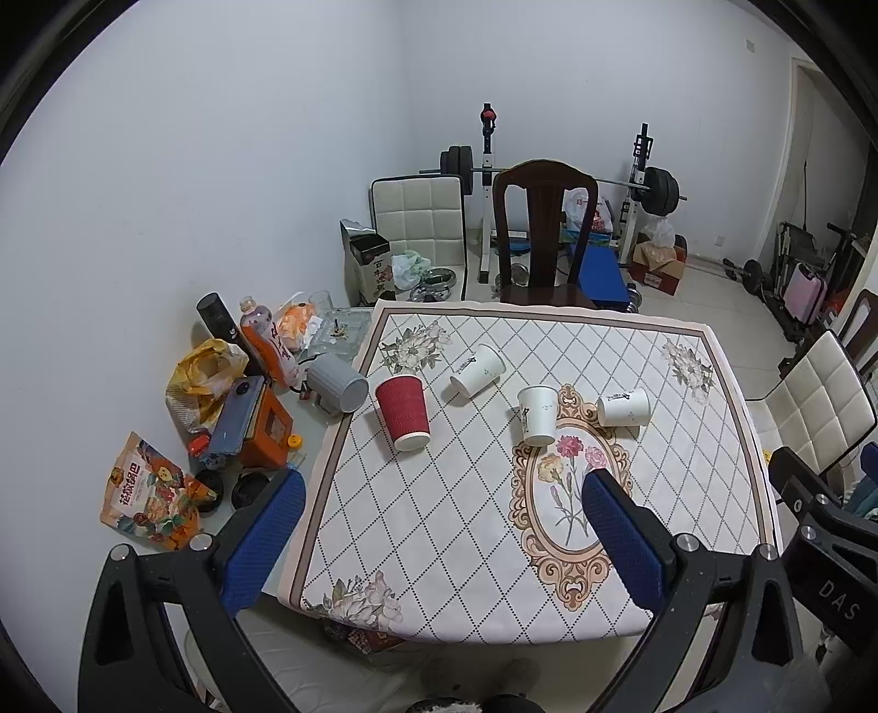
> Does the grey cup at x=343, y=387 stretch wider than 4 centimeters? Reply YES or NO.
YES.
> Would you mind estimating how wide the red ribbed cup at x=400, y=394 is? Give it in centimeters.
Roughly 7.4 centimeters.
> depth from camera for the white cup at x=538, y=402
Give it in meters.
Roughly 0.554 meters.
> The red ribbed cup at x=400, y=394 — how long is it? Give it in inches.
Roughly 5.0 inches.
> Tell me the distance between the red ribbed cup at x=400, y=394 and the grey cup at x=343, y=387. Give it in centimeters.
Roughly 11.3 centimeters.
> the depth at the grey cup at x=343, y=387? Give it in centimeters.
Roughly 59.6 centimeters.
